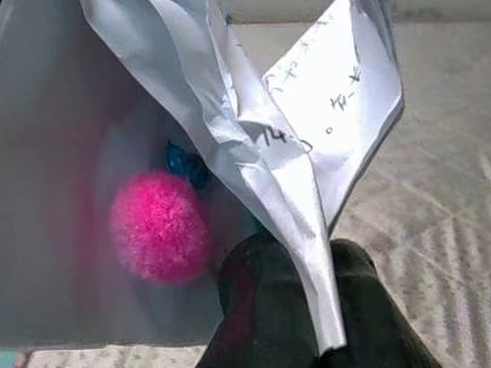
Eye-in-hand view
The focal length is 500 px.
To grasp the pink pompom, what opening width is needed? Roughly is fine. 2 centimeters or so.
